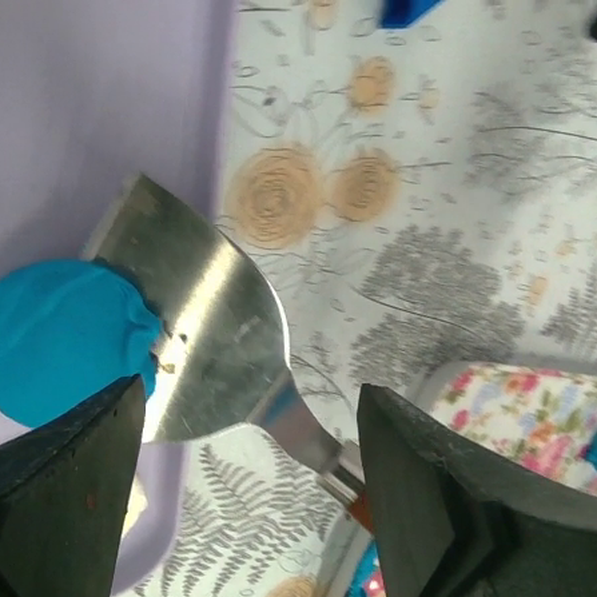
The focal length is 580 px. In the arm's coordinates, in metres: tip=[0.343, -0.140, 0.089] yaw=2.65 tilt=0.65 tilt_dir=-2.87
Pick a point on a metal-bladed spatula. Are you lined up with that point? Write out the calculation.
Metal-bladed spatula: pixel (225, 381)
Spot straight below the gripper: (195, 344)
Gap right in the image ≈ 0.009 m
Gap up in the image ≈ -0.015 m
Image right, in the arm's axes = (cos(yaw), sin(yaw)) = (cos(2.65), sin(2.65)) = (-0.882, 0.472)
Image up, in the arm's axes = (-sin(yaw), cos(yaw)) = (-0.472, -0.882)
Move = gap right × image right + gap up × image up = 0.009 × (-0.882, 0.472) + (-0.015) × (-0.472, -0.882) = (-0.001, 0.017) m
New position = tip + move = (0.343, -0.140) + (-0.001, 0.017) = (0.342, -0.123) m
Length of the move = √((-0.001)² + 0.017²) = 0.017 m
Lined up (within 0.02 m)? 0.017 < 0.02, so yes
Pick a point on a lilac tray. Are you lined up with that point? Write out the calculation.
Lilac tray: pixel (150, 540)
Spot straight below the gripper: (195, 344)
Gap right in the image ≈ -0.009 m
Gap up in the image ≈ -0.115 m
Image right, in the arm's axes = (cos(yaw), sin(yaw)) = (cos(2.65), sin(2.65)) = (-0.882, 0.472)
Image up, in the arm's axes = (-sin(yaw), cos(yaw)) = (-0.472, -0.882)
Move = gap right × image right + gap up × image up = -0.009 × (-0.882, 0.472) + (-0.115) × (-0.472, -0.882) = (0.062, 0.097) m
New position = tip + move = (0.343, -0.140) + (0.062, 0.097) = (0.405, -0.043) m
Length of the move = √(0.062² + 0.097²) = 0.115 m
Lined up (within 0.02 m)? 0.115 ≥ 0.02, so no
